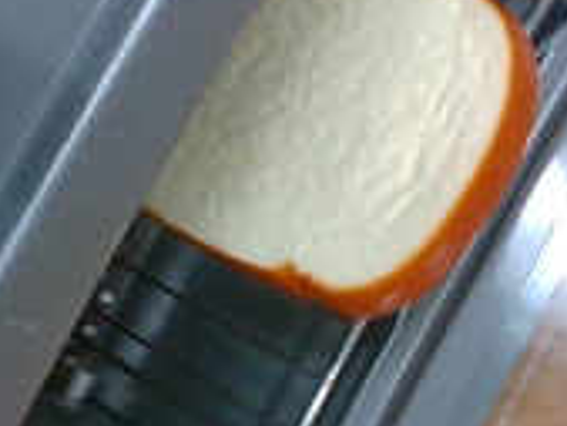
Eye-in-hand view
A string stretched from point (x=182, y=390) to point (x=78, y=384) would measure 4 cm.
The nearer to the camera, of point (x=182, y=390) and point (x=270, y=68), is point (x=270, y=68).
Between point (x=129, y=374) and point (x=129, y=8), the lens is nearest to point (x=129, y=8).
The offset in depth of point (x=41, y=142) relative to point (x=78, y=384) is -17 cm.
